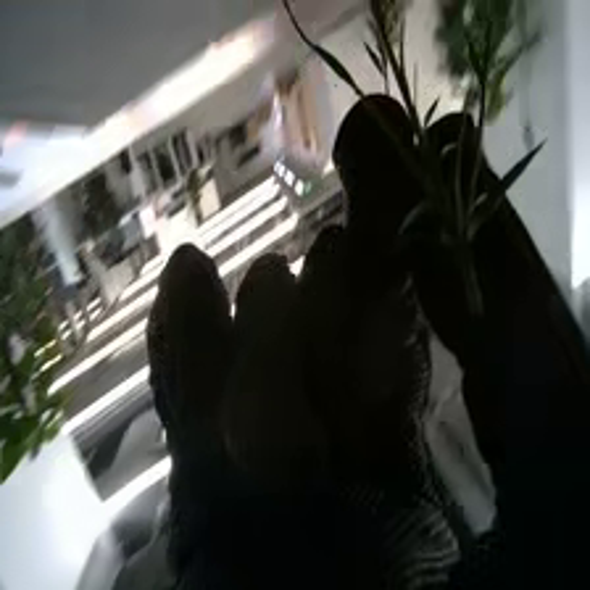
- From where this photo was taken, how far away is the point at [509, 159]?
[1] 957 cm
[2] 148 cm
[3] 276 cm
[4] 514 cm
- 3
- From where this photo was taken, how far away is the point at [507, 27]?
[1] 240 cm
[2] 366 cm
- 1
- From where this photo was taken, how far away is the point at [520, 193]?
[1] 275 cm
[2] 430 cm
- 1
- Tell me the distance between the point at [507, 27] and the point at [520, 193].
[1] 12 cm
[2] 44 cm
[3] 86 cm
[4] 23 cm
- 3
